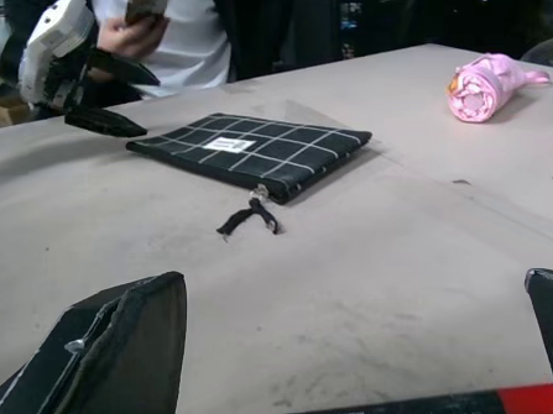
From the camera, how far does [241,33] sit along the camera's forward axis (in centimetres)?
94.5

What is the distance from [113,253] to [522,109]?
17.72 inches

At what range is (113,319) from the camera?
0.240 ft

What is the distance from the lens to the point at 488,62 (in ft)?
1.690

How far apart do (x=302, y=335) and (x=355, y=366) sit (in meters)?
0.035

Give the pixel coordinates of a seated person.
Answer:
(176, 1)

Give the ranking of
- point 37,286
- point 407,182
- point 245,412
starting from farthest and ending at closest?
point 407,182 > point 37,286 > point 245,412

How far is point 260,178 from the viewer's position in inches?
15.45

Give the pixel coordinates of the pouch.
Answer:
[250,147]

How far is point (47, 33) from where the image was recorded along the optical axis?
1.429 feet

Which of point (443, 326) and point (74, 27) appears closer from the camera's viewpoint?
point (443, 326)

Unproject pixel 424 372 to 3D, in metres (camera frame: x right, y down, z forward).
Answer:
(0.070, 0.078, 0.221)

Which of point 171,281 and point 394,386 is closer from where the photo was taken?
point 171,281

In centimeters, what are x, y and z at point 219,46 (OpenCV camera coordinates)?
(-10.3, -29.6, 92.2)

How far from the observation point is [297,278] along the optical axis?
297mm

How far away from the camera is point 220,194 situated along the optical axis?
414 millimetres

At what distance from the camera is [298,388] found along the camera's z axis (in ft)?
0.726

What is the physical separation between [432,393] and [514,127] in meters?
0.361

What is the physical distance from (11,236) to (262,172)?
0.203 meters
